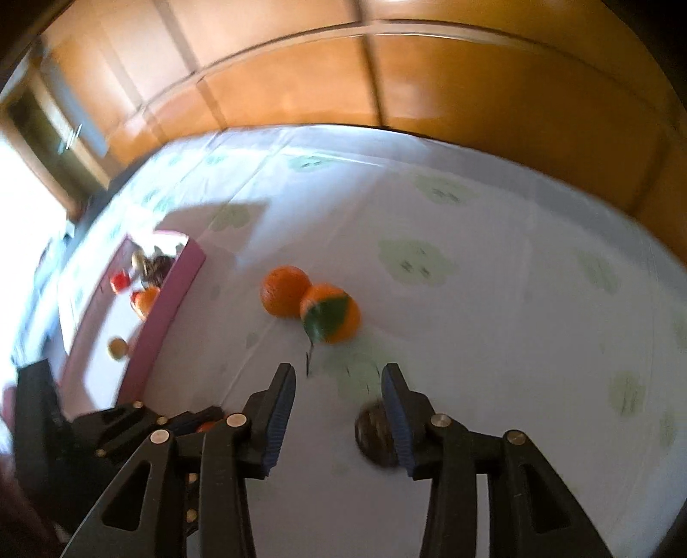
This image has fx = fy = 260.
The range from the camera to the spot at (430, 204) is 23 cm.
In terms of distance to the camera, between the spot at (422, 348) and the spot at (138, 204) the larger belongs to the spot at (138, 204).
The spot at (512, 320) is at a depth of 17 cm.
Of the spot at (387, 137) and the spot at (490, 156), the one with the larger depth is the spot at (387, 137).
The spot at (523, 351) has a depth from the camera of 15 cm.
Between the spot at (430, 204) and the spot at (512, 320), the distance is 13 cm.
